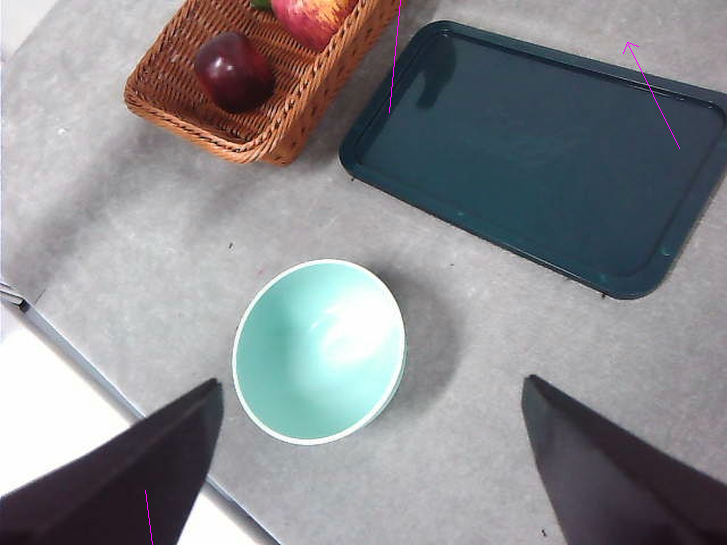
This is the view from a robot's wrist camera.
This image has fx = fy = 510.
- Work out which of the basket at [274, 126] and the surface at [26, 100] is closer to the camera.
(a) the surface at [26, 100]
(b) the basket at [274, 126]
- b
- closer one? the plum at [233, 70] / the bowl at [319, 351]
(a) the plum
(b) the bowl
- b
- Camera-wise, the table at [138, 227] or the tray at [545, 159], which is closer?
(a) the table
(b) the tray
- b
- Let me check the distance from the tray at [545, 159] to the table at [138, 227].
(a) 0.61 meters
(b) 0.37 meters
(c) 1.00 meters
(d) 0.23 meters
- b
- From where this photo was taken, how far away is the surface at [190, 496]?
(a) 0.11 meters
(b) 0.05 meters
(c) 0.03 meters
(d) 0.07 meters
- a
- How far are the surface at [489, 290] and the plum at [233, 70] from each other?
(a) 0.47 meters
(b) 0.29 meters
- b
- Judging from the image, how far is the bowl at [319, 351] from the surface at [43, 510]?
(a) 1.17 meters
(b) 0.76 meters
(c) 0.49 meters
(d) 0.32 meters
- d
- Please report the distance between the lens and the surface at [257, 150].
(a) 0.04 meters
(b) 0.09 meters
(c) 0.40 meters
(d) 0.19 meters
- c
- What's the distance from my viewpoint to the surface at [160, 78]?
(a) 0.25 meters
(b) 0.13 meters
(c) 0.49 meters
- c
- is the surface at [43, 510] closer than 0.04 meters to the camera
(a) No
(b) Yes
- a
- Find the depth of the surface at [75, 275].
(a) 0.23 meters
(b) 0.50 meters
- b
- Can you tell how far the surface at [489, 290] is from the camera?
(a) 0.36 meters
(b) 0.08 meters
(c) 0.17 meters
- a
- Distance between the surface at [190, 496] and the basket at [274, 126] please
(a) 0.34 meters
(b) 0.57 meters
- a
